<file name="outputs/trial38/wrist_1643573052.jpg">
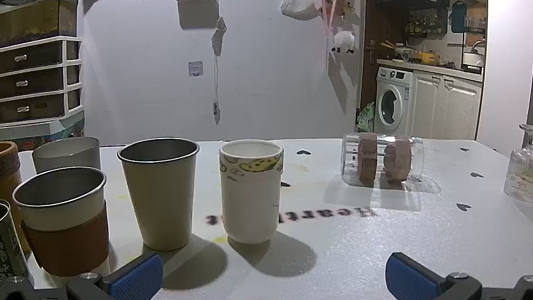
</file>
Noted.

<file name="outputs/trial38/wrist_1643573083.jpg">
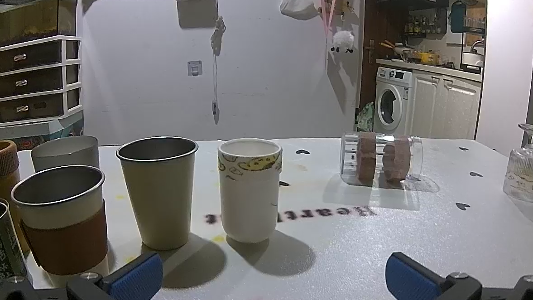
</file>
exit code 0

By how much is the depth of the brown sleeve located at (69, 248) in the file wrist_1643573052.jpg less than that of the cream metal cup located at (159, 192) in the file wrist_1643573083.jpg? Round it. 0.08 meters.
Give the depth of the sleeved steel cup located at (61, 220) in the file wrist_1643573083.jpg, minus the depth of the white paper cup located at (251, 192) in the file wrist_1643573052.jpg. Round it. -0.11 meters.
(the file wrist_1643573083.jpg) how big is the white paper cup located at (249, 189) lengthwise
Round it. 0.11 meters.
